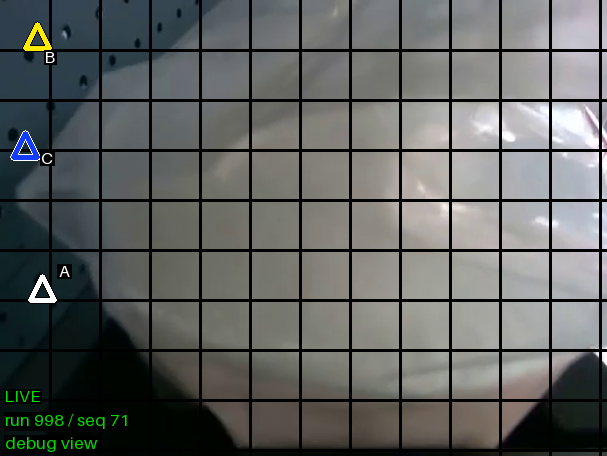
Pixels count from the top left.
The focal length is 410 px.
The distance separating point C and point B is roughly five centimetres.
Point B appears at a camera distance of nineteen centimetres.
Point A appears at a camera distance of twenty-two centimetres.
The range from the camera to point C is nineteen centimetres.
